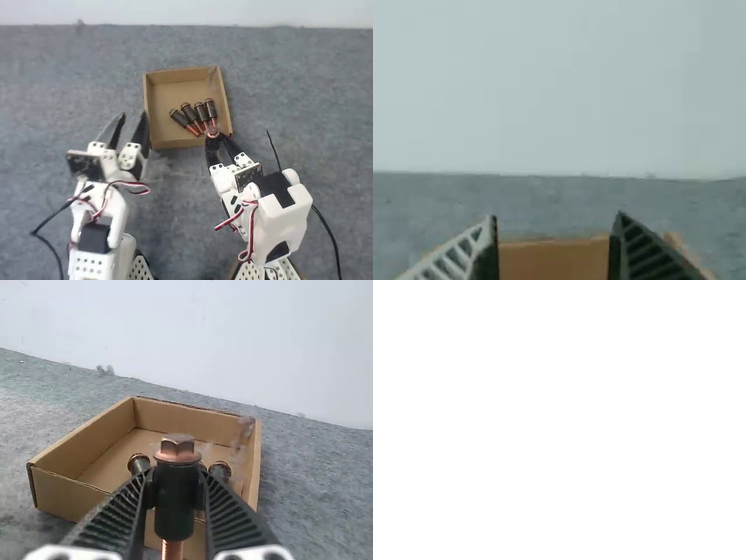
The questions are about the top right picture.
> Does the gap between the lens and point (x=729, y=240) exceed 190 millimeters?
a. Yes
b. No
a.
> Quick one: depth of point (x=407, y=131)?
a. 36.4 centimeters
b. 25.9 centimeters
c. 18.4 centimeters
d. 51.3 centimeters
d.
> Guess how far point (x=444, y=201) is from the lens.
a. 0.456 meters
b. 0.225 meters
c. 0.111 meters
a.
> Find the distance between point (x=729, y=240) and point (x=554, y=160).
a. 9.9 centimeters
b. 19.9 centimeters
b.
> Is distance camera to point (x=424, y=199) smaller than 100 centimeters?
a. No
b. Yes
b.
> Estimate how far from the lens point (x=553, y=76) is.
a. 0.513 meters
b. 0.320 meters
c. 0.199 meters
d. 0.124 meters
a.
